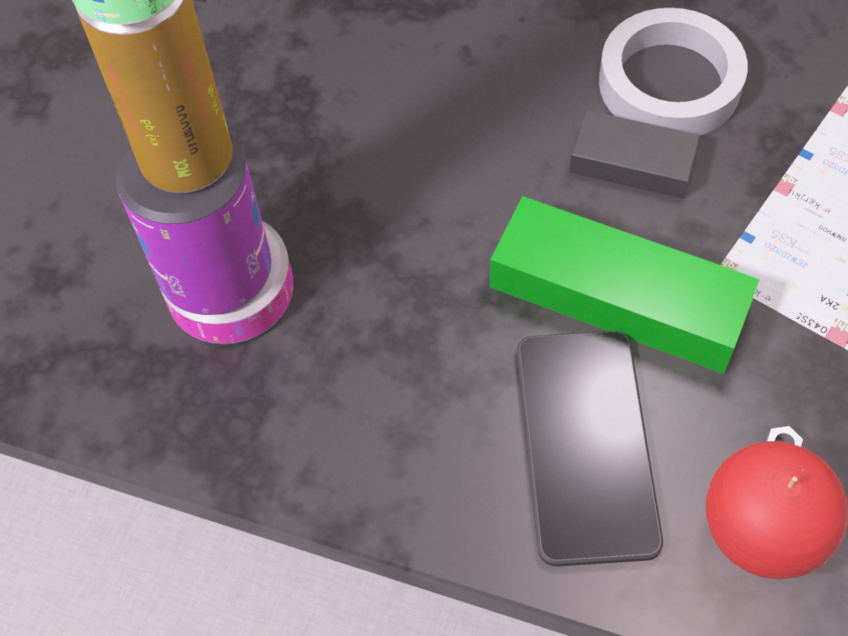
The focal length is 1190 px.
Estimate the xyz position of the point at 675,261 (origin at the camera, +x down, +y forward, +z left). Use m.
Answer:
(-0.036, 0.761, -0.161)

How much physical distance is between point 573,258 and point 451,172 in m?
0.13

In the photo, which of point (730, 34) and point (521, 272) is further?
point (730, 34)

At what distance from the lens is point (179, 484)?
73.3 centimetres

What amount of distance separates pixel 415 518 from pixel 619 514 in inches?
4.77

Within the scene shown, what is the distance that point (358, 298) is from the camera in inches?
31.29

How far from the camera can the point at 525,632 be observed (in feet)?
4.22

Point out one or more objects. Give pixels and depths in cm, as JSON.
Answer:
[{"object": "phone", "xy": [587, 450], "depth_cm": 72.6}]

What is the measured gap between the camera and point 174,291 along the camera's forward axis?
2.395 feet

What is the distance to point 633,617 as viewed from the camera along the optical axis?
0.68 meters

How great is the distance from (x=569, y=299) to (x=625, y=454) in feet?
0.35

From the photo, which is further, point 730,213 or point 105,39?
point 730,213

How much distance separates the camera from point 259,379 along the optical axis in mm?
767

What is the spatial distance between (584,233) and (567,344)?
7.4 cm

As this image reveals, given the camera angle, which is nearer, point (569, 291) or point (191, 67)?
point (191, 67)

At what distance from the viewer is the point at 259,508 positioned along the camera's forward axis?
2.374 feet

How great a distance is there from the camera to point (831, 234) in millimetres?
807

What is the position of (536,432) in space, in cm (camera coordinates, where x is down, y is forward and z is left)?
(7.0, 73.3, -6.9)
